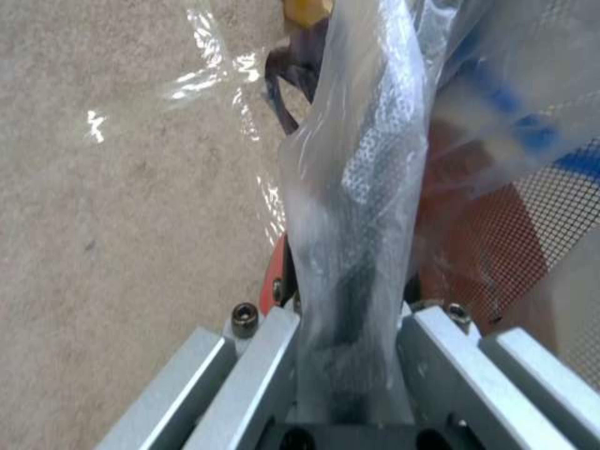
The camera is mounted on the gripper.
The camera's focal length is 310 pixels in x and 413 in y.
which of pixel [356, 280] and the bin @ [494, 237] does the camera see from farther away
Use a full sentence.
Of pixel [356, 280] and the bin @ [494, 237], the one with the larger depth is the bin @ [494, 237].
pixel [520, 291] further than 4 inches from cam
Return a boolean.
true
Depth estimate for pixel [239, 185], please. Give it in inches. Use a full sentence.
Pixel [239, 185] sits 17.7 inches from the camera.
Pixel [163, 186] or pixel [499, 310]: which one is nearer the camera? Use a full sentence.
In the depth comparison of pixel [163, 186] and pixel [499, 310], the closer one is pixel [499, 310].
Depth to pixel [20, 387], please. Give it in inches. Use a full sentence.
The z-distance from the camera to pixel [20, 387] is 13.3 inches.
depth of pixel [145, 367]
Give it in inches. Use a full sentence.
From the viewpoint of this photo, pixel [145, 367] is 14.4 inches away.
